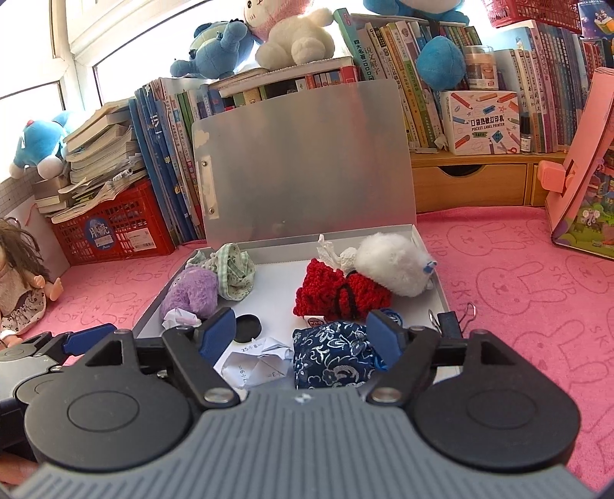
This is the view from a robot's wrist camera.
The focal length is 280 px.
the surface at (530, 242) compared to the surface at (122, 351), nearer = The surface at (122, 351).
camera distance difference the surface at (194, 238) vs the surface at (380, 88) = 0.156m.
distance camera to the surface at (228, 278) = 0.311m.
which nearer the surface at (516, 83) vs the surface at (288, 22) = The surface at (516, 83).
